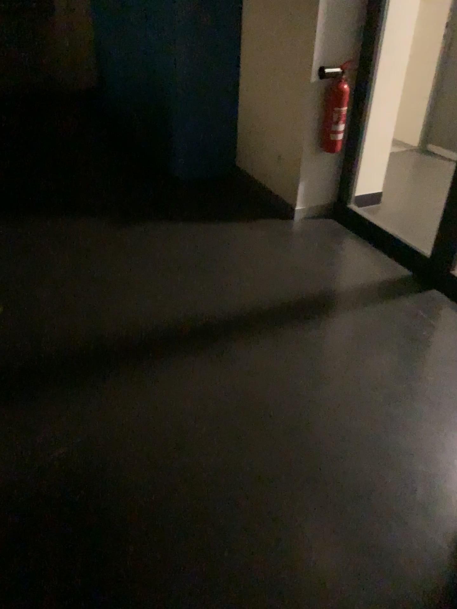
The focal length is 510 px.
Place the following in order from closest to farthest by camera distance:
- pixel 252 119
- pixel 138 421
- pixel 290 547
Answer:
pixel 290 547, pixel 138 421, pixel 252 119

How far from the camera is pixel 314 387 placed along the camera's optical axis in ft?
6.70

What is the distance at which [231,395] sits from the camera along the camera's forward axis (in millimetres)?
1994

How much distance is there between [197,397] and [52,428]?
1.77 ft

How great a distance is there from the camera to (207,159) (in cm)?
393

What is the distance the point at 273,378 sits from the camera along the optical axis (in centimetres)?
208

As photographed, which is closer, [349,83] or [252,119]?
[349,83]

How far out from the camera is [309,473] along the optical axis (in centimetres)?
170

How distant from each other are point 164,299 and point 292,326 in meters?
0.65

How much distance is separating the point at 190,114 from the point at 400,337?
2.32 metres

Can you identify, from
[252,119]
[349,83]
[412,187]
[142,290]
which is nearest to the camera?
[142,290]

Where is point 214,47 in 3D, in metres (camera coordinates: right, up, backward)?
(-0.09, 1.73, -3.51)

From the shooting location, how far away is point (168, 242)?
3066 millimetres

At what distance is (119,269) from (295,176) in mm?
1300

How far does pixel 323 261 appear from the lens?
2924 millimetres

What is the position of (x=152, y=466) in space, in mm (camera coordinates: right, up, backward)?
(-252, -563, -1700)

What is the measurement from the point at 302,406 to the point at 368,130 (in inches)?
79.3

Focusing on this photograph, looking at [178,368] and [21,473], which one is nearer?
[21,473]

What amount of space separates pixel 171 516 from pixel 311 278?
1572 mm

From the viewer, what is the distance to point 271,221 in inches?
132

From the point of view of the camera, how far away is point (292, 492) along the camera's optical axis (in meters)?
1.64

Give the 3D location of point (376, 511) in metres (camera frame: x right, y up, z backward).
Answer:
(0.46, -0.67, -1.59)

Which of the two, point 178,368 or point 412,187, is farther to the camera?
point 412,187
